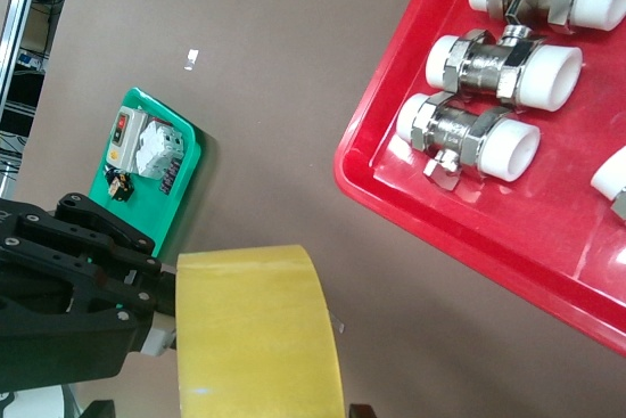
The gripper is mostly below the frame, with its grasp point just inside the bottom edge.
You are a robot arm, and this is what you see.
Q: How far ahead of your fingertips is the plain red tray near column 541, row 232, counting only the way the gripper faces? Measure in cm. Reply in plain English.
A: 16.8 cm from the fingertips.
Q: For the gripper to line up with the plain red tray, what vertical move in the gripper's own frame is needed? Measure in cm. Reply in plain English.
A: 5.8 cm up in the tool frame.
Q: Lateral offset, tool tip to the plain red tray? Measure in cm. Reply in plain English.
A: Should be 21.9 cm right.
